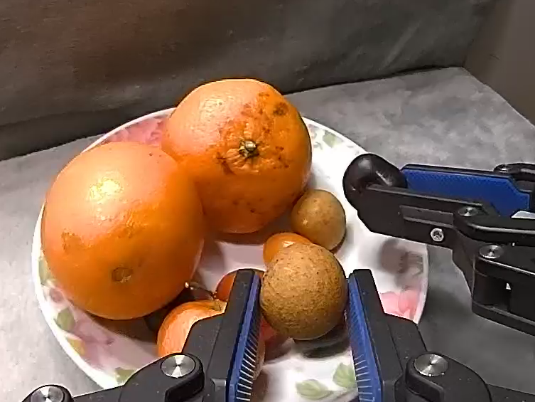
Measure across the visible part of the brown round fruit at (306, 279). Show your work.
Actual span ≈ 2.6 cm
Opposite edges: (295, 340), (313, 245)
Apparent span = sqrt((313 - 295)^2 + (340 - 245)^2) = 97 px
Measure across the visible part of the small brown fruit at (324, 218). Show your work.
Actual span ≈ 2.8 cm
Opposite edges: (295, 204), (346, 229)
Apparent span = sqrt((346 - 295)^2 + (229 - 204)^2) = 57 px
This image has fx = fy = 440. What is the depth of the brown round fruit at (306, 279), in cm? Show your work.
Distance from the camera = focal length * actual span / apparent span = 440 * 2.6 / 97 = 11.8 cm
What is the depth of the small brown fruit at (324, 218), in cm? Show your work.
Distance from the camera = focal length * actual span / apparent span = 440 * 2.8 / 57 = 21.6 cm
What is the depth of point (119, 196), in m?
0.131
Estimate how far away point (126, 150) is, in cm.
14.8
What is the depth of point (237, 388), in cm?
7.7
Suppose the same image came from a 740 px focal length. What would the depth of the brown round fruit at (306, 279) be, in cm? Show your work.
Distance from the camera = focal length * actual span / apparent span = 740 * 2.6 / 97 = 19.8 cm
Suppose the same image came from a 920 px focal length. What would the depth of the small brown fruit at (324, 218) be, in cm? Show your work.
Distance from the camera = focal length * actual span / apparent span = 920 * 2.8 / 57 = 45.2 cm
